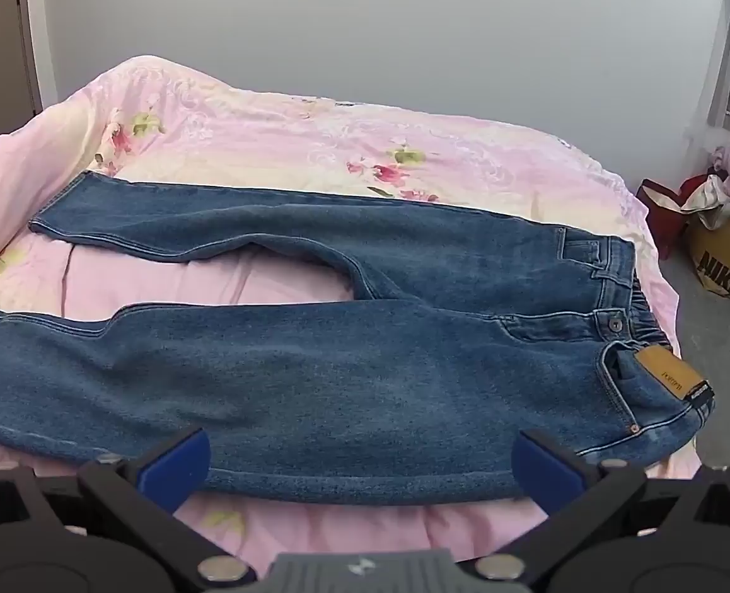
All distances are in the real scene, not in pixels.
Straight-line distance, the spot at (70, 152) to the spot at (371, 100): 1603 millimeters.
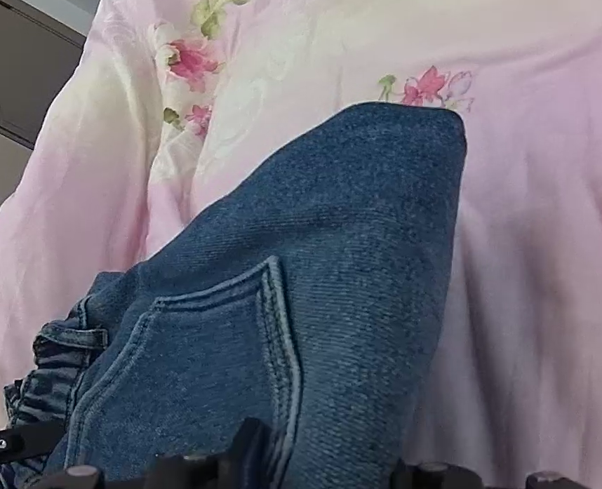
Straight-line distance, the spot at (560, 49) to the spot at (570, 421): 184 millimeters.
